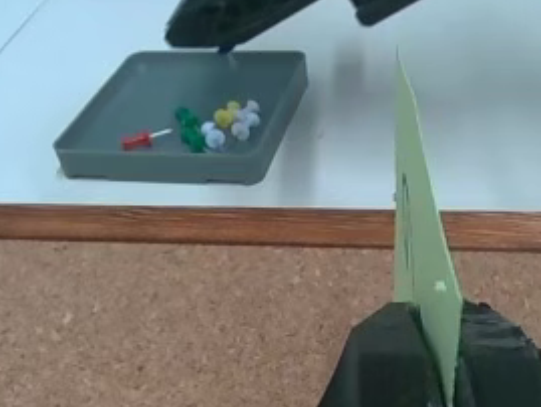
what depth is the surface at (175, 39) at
335 millimetres.

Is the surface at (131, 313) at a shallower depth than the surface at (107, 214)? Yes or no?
Yes.

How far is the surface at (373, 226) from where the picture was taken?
265 millimetres.

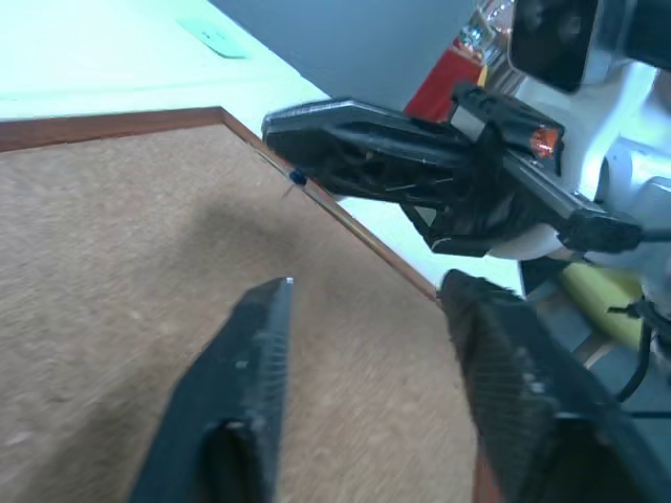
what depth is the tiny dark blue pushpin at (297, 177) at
154 millimetres.

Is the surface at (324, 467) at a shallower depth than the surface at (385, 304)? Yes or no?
Yes.

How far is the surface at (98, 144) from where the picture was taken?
219 millimetres.

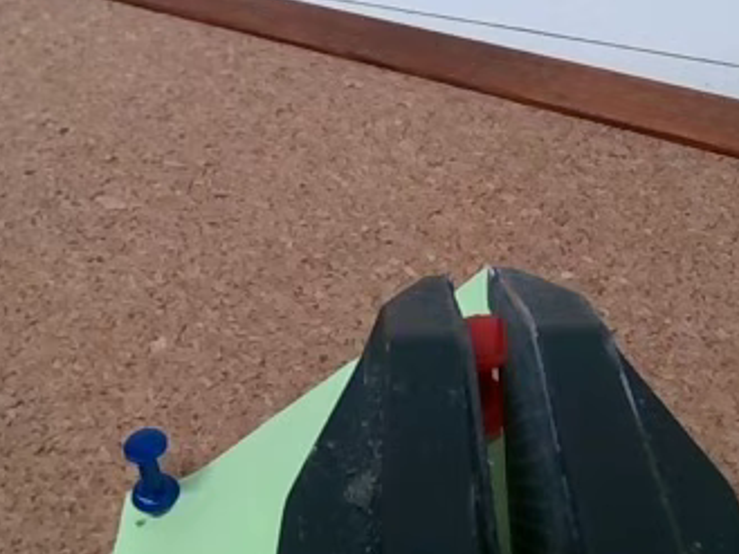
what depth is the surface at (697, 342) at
160 millimetres.

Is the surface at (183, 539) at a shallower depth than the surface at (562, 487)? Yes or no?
No.

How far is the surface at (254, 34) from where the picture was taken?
249 millimetres.

